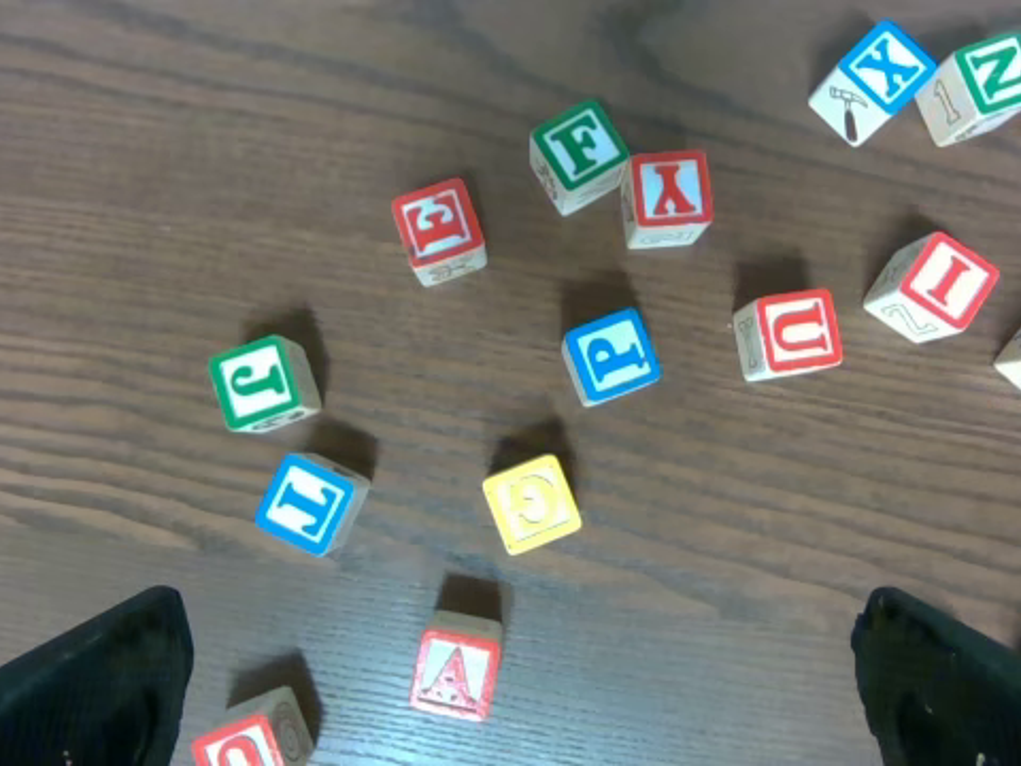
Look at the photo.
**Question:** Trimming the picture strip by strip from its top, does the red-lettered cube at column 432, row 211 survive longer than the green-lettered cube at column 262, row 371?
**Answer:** no

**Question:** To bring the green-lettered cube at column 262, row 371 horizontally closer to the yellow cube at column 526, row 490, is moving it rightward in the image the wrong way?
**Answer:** no

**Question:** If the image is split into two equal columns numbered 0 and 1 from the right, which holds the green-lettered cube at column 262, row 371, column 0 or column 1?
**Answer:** column 1

